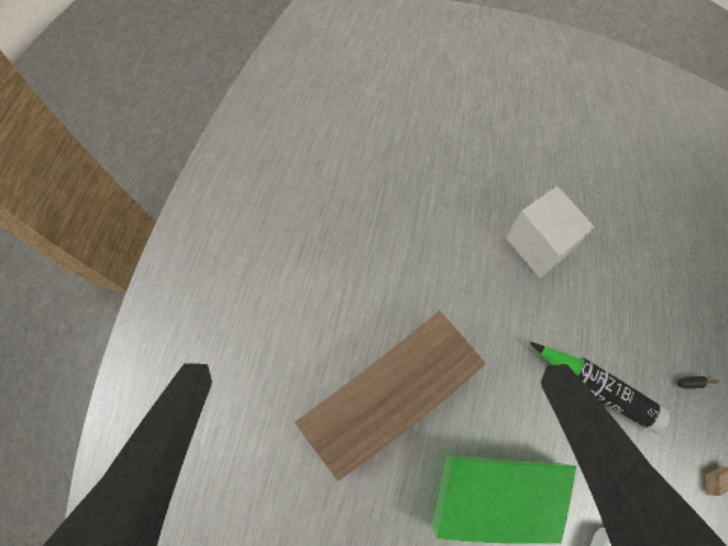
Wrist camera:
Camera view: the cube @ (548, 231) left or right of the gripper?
Looks like right.
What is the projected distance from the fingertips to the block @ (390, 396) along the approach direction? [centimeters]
Looks like 7.5 cm.
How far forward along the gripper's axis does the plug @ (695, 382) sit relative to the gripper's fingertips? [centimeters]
6.0 cm along the approach axis.
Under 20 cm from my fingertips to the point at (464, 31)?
No
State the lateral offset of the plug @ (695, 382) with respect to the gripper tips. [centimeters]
24.2 cm to the right or so.
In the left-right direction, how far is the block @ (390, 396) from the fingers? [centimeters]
Just about 1.3 cm to the right.
